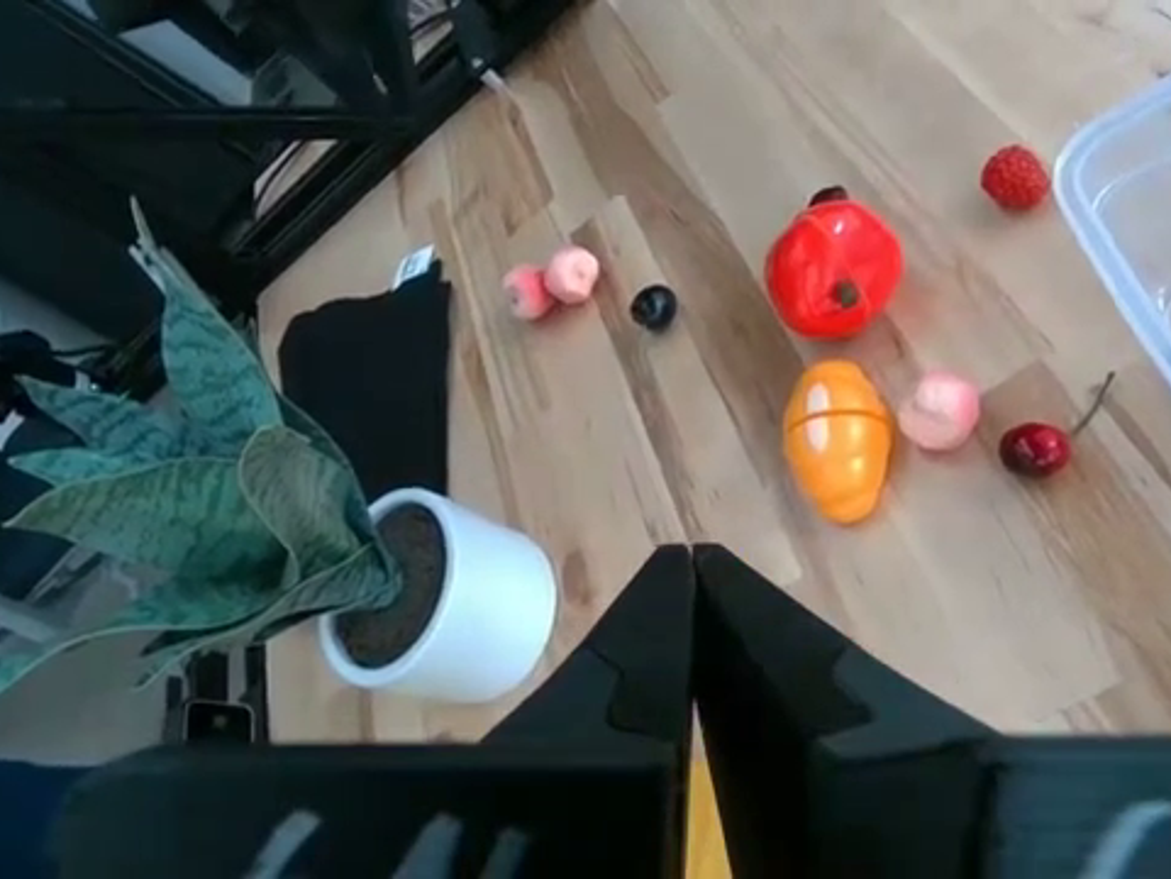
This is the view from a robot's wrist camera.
If an object sitting exactly at the photo's centre swapped places with the red fruit at <833, 264>, which way would that object move, left or right?
Right
Horizontally speaking, is the cherry at <1035, 445> between the red fruit at <833, 264> and the right edge of the image?
Yes
